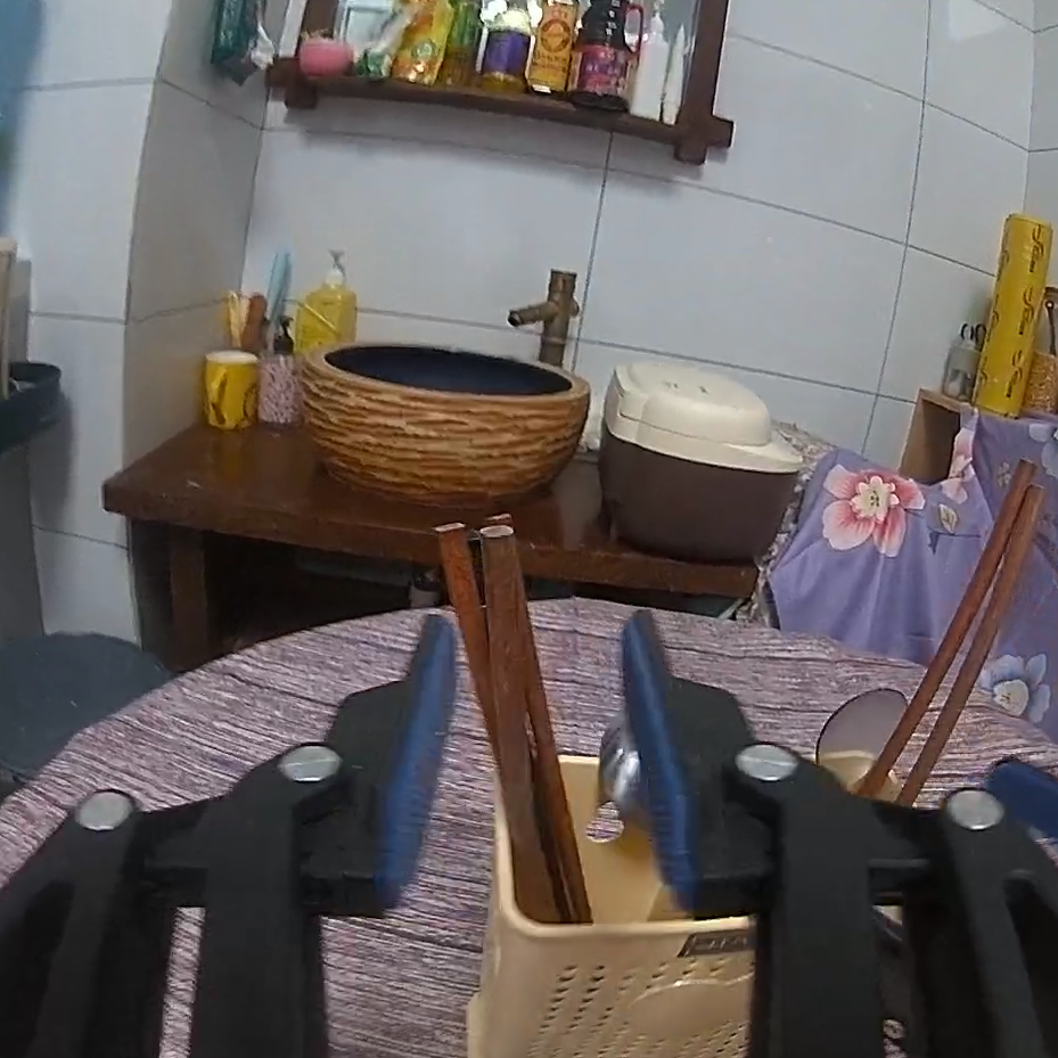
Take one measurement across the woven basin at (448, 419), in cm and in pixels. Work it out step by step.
Actual size ≈ 35.0 cm
Edge pixels: (298, 409), (579, 441)
Size in pixels = √((579 - 298)² + (441 - 409)²) = 283 px
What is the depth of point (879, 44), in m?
1.041
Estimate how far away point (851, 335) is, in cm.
119.8
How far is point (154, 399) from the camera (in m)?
0.837
